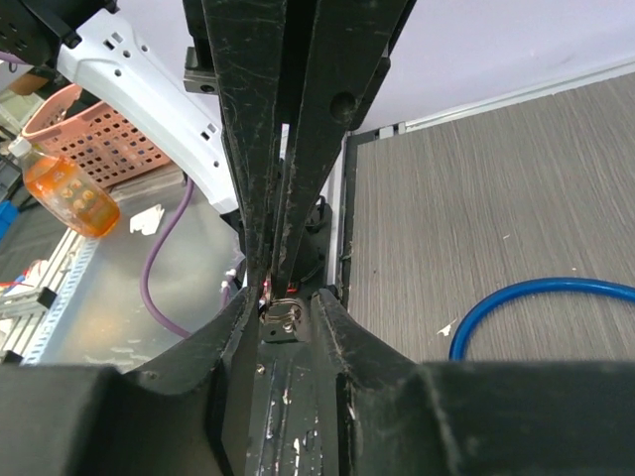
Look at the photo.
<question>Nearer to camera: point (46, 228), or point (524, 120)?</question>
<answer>Point (524, 120)</answer>
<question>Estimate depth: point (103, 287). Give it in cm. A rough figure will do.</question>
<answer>66 cm</answer>
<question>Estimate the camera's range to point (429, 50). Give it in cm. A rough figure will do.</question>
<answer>63 cm</answer>
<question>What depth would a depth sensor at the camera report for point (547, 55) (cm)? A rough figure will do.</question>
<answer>62 cm</answer>
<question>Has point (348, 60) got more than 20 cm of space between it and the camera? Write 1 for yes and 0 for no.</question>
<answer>0</answer>
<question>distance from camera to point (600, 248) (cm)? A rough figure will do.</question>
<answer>41 cm</answer>
